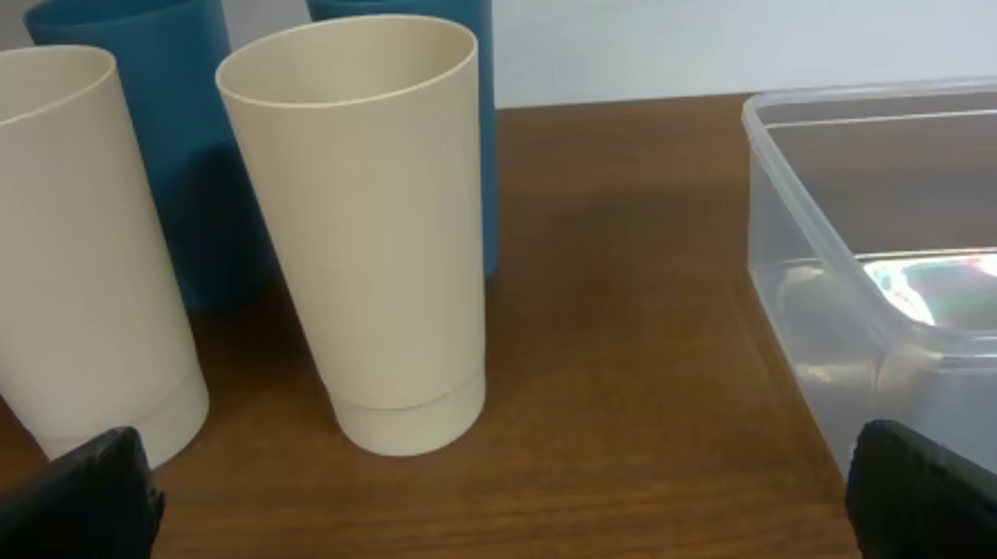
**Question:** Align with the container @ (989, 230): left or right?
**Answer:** Right

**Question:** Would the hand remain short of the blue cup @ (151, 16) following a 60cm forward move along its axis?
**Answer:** No

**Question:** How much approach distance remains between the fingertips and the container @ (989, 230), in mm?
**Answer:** About 275mm

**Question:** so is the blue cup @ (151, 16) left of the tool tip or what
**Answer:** Yes

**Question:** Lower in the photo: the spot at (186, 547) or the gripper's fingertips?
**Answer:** The spot at (186, 547)

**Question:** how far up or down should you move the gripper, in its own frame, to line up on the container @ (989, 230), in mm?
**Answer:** Down: 111mm

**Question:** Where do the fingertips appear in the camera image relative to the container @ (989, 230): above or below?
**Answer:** Below

